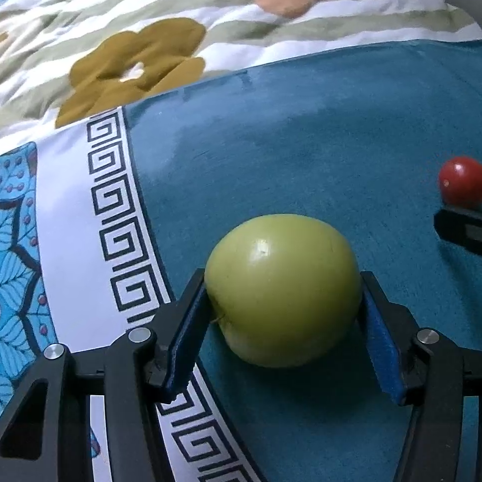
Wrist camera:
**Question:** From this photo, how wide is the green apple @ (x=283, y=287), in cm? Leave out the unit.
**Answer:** 4.8

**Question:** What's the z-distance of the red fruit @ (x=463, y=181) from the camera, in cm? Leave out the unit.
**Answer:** 14.3

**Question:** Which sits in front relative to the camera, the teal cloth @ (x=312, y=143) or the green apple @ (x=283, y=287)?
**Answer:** green apple

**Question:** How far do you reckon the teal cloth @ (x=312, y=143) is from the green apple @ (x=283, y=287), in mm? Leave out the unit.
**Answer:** 103

